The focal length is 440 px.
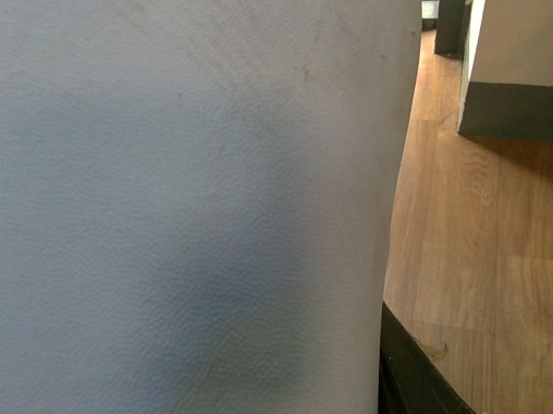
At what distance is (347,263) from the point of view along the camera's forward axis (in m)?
0.065

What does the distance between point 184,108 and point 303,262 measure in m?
0.027

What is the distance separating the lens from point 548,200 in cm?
64.0

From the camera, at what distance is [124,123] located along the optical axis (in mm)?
62

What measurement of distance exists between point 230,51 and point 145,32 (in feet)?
0.041

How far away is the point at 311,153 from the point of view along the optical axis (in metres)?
0.063

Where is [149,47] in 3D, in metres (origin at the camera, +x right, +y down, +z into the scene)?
(-0.018, -0.023, 0.063)

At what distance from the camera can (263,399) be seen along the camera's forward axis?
0.060 metres

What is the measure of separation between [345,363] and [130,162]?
43 mm

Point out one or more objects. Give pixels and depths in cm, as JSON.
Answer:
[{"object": "pale blue slide sandal", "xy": [173, 193], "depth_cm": 6.1}]

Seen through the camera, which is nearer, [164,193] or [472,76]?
[164,193]

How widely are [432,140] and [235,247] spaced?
75.8 cm

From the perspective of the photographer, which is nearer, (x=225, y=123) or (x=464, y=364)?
(x=225, y=123)

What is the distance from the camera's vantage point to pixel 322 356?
6.3 centimetres

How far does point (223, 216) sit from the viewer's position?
0.199ft

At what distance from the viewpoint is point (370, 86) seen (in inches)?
2.62

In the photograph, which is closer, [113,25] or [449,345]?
[113,25]

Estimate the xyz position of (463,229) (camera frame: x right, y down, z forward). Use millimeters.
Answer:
(282, 34, 638)
